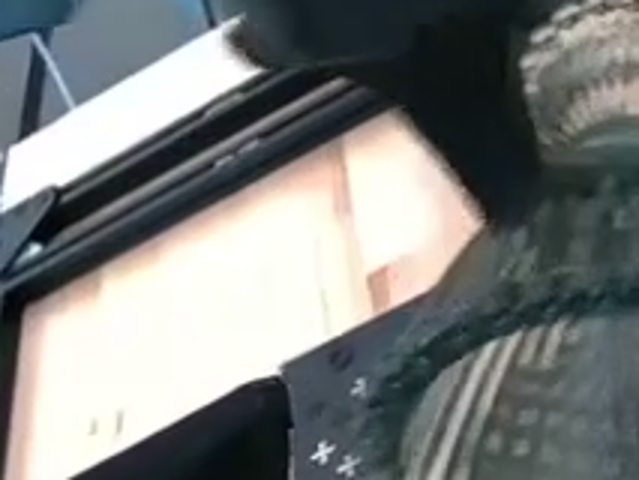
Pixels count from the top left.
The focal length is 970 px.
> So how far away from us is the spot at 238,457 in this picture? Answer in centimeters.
9 cm
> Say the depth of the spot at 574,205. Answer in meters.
0.14 m
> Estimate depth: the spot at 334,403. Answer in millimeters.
304 mm
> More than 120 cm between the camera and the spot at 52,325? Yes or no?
No
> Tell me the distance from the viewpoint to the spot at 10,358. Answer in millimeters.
662 mm
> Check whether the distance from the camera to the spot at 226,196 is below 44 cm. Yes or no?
No
